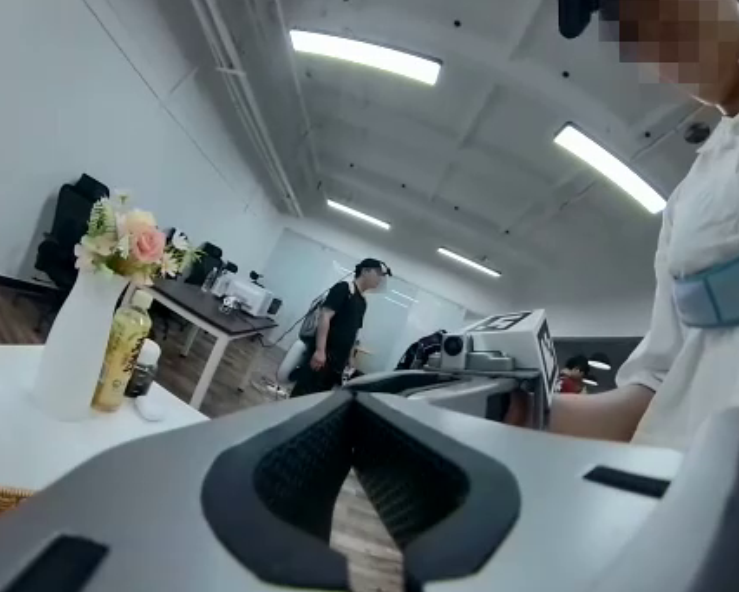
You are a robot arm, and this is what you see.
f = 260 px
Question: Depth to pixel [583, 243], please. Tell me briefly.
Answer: I'd estimate 3.62 metres.

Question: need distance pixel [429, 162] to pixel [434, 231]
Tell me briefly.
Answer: Best guess: 1.95 metres.

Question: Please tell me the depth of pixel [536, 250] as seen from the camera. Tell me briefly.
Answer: Depth: 4.45 metres.

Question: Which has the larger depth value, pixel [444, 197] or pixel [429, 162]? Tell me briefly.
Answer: That's pixel [444, 197].

